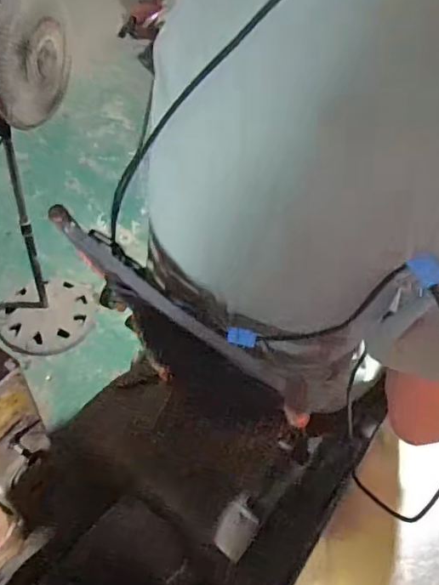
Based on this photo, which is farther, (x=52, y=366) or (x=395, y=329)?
(x=52, y=366)

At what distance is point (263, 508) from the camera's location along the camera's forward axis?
108.3 centimetres

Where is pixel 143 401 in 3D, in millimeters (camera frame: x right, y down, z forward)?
(-174, 250, 1178)

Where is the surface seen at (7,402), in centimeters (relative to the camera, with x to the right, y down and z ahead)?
(-24.0, 12.5, 58.2)

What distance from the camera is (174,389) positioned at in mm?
1154

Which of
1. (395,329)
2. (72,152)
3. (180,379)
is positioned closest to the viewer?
(395,329)

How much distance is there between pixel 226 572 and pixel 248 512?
4.86 inches

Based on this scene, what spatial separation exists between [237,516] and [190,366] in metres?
0.332

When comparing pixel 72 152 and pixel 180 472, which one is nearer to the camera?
pixel 180 472

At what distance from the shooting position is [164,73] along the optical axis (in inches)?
21.42

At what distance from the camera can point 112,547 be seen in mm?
1040

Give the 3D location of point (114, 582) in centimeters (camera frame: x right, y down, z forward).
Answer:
(-21.0, 58.0, 101.2)

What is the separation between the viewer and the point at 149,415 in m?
1.155

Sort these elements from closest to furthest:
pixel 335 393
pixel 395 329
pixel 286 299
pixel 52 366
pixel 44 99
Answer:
pixel 395 329 < pixel 286 299 < pixel 335 393 < pixel 44 99 < pixel 52 366

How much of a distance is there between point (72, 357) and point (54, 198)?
69.4 cm

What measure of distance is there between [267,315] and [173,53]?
0.287 metres

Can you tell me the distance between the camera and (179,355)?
1.159m

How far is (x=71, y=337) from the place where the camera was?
5.237ft

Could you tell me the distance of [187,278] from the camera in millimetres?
613

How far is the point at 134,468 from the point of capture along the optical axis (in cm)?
111.5

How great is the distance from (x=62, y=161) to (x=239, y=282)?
1647 mm

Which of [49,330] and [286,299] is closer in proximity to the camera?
[286,299]

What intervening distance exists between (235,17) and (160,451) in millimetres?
879
